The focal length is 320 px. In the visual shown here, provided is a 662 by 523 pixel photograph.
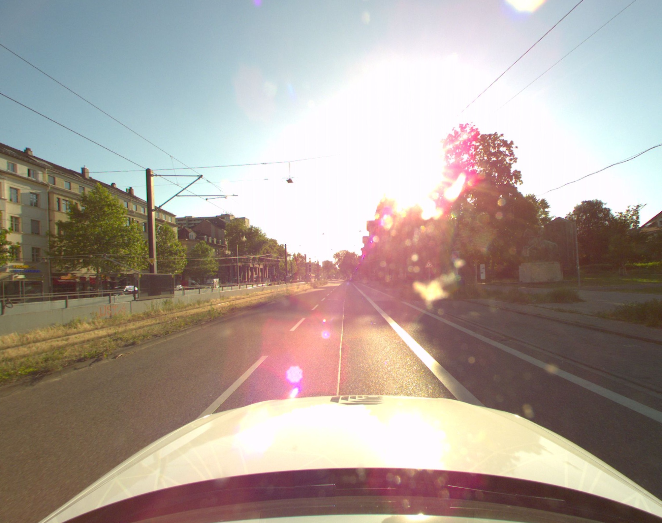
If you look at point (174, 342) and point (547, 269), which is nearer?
point (174, 342)

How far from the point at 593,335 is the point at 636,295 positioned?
939cm

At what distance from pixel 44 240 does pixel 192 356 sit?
50590mm

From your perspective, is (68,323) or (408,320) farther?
(68,323)

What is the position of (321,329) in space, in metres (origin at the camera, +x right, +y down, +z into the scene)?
(-0.25, 1.99, 9.46)

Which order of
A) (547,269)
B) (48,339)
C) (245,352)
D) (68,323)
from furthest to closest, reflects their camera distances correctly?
(547,269) > (68,323) > (48,339) > (245,352)

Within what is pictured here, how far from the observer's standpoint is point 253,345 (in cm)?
739

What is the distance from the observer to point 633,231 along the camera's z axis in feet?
159

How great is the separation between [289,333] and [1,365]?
5.35 m

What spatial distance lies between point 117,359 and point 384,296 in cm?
1948

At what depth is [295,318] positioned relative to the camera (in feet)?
39.6

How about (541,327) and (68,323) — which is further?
(68,323)

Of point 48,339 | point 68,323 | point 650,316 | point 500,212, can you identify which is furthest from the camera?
point 500,212

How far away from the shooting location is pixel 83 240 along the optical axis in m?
40.7

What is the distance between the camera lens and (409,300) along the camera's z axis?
745 inches

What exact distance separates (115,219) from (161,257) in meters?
10.5

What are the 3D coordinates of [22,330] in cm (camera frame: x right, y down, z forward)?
(-892, 200, 991)

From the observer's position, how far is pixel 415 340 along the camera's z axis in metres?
7.38

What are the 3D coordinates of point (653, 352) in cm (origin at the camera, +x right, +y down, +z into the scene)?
(572, 158, 521)

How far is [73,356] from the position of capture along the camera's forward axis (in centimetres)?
648

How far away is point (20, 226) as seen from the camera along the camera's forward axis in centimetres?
4110

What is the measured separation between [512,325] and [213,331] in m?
8.72

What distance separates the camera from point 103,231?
41.7 metres
